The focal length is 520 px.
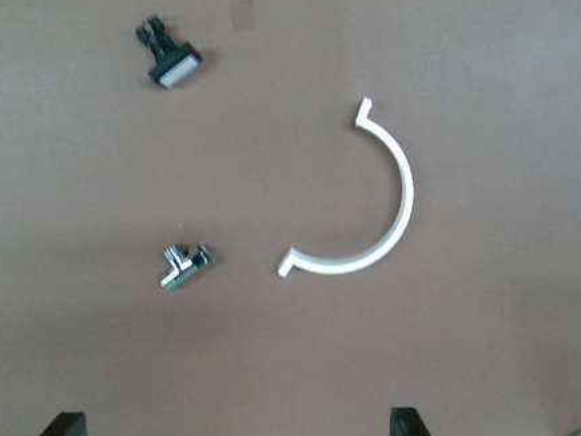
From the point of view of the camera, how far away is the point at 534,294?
0.540 metres

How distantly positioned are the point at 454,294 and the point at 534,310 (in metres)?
0.085

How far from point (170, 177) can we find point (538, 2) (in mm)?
397

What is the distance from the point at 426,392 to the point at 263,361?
0.180 metres

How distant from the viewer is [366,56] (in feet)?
1.675

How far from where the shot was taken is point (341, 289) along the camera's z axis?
0.547 m

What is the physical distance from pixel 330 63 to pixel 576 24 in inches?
9.24

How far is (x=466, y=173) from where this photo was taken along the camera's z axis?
0.524 m

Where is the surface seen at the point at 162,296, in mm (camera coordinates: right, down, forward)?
(-139, 85, 556)

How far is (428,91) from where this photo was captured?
20.21 inches

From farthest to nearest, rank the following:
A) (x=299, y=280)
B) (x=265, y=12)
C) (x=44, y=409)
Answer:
(x=44, y=409), (x=299, y=280), (x=265, y=12)

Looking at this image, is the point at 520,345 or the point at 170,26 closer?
the point at 170,26

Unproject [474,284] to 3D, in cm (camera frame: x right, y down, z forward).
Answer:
(19.1, 6.9, 54.1)

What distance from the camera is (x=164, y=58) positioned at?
0.498 metres

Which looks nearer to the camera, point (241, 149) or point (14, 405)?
point (241, 149)

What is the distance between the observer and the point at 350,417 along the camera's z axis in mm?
570

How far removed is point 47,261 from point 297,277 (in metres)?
0.273

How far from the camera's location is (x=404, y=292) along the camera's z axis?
545mm

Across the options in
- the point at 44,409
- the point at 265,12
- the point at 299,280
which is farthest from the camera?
the point at 44,409

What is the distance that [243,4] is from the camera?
507 mm

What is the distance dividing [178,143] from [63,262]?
183 millimetres

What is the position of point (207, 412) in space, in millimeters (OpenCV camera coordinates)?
(-94, 219, 575)
